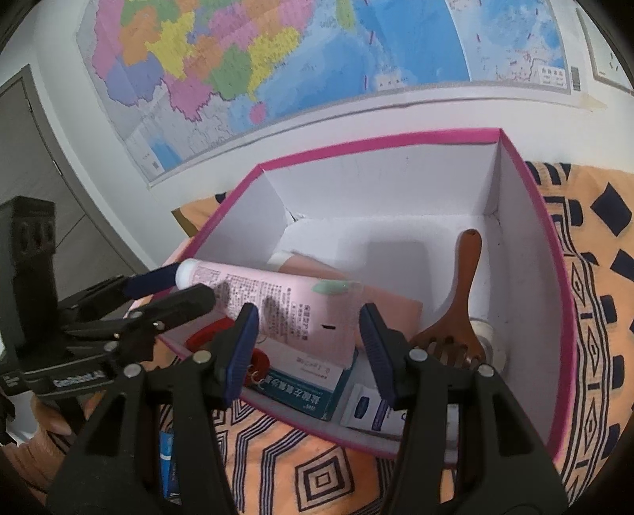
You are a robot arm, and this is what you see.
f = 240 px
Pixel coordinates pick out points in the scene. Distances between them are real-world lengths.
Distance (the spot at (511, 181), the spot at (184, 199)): 25.6 in.
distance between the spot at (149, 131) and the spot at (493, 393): 25.5 in.
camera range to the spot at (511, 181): 5.6 in.
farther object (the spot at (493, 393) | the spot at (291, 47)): The spot at (291, 47).
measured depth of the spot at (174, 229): 29.1 in.
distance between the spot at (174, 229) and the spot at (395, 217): 28.4 in.
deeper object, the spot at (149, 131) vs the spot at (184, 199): The spot at (184, 199).
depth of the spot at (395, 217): 11.0 in.
